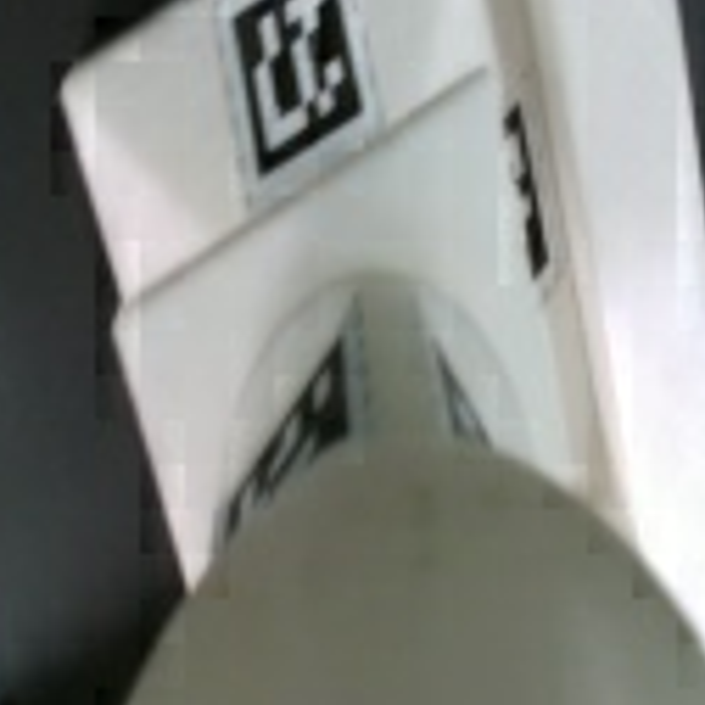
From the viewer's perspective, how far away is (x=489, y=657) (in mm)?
62

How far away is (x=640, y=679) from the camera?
6.3 centimetres

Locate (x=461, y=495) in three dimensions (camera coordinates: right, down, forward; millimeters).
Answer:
(8, 6, 68)

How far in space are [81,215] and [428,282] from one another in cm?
9.1

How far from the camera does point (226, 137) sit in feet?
0.533

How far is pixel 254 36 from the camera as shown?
0.540ft

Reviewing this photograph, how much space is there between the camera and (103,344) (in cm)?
19.0

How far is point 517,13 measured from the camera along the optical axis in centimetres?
16.9

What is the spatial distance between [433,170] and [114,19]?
0.276 feet

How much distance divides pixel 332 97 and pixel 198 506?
5.3 cm

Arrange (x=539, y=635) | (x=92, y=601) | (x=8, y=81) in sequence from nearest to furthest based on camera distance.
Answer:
(x=539, y=635), (x=8, y=81), (x=92, y=601)

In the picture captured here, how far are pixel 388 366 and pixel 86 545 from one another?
120mm

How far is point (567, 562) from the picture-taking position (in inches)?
2.60

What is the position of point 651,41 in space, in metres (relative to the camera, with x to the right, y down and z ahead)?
(0.052, -0.030, 0.152)

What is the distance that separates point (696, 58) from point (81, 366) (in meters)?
0.136

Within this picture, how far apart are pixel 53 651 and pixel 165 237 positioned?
71 millimetres

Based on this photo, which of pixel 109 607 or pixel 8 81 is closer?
pixel 8 81

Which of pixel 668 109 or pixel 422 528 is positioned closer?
pixel 422 528

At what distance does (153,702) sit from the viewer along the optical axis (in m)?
0.070

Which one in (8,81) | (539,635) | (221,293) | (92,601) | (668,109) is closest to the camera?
(539,635)

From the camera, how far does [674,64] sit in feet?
0.504

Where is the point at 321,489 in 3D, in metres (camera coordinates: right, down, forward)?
(-0.002, 0.006, 0.072)

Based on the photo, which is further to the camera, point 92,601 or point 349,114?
point 92,601
